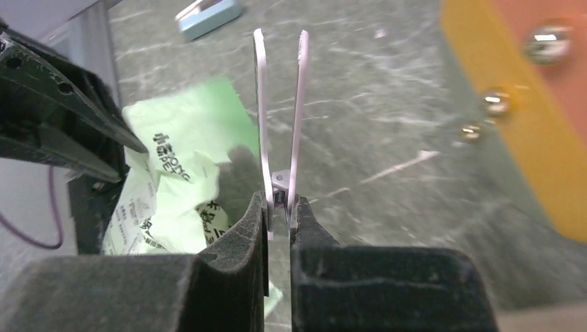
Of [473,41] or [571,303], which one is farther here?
[571,303]

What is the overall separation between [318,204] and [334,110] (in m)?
0.13

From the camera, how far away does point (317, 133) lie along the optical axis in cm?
40.5

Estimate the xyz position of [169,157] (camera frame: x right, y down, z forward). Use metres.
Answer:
(-0.114, -0.006, 0.262)

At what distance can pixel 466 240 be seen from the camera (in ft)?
1.08

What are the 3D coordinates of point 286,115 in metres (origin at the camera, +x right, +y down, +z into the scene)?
(-0.017, -0.069, 0.424)

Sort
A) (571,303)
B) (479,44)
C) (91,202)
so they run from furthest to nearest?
(91,202), (571,303), (479,44)

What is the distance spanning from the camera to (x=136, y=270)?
0.03 m

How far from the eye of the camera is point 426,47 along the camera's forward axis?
386 millimetres

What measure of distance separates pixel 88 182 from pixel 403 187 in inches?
19.59

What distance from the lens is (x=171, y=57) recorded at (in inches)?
20.20

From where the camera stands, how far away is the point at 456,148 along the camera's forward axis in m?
0.35

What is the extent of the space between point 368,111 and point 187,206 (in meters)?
0.26

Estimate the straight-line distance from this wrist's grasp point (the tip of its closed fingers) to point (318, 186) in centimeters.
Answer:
24.3

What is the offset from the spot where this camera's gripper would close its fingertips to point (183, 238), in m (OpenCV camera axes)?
(-0.082, 0.038, 0.079)

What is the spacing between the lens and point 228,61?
47.5 centimetres

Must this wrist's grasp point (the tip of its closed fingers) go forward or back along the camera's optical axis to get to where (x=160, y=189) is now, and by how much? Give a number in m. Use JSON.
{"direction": "forward", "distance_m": 0.113}

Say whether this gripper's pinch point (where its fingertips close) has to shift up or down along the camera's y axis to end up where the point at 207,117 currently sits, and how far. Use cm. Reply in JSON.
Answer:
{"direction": "up", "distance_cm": 6.1}

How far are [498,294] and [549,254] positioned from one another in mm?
66

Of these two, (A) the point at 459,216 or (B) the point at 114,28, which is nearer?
(A) the point at 459,216

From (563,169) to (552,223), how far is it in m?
0.06

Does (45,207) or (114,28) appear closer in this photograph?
(45,207)

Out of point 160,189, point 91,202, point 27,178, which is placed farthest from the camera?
point 27,178

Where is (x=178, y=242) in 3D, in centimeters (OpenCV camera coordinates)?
(-9.2, 5.9, 22.8)

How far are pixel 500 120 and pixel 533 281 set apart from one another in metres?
0.18

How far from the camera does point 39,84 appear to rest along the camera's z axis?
0.633 feet

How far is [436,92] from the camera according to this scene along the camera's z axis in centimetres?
37.0
